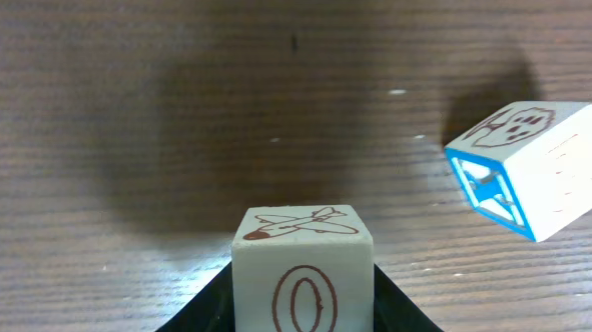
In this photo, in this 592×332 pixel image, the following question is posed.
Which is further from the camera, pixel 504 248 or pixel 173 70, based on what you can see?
pixel 504 248

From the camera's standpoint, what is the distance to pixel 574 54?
0.115 meters

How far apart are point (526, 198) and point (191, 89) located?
0.336 ft

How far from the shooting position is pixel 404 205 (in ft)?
0.386

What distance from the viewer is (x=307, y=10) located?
0.333ft

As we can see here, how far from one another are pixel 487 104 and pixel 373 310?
0.086 metres

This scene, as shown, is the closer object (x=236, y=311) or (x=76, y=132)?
(x=236, y=311)

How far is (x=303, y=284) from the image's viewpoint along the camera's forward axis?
2.87 inches

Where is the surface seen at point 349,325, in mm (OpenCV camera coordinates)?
(12, 36, 74)

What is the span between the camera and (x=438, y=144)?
115mm

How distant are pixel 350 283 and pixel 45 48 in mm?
107

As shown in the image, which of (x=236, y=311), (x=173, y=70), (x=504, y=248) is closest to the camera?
(x=236, y=311)

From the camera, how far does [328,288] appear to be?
0.238 ft

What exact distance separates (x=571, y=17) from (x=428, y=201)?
8.3cm

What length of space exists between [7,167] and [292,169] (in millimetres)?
87

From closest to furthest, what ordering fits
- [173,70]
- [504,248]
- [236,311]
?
[236,311], [173,70], [504,248]

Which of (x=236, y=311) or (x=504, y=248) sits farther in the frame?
(x=504, y=248)

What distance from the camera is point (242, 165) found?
108mm

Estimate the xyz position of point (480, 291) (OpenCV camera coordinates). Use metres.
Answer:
(0.075, 0.051, 0.130)

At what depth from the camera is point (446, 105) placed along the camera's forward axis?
0.113m

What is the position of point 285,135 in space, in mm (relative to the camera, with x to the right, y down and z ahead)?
(-3, -10, 108)

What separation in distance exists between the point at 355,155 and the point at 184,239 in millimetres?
64

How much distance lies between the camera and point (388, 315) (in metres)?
0.065
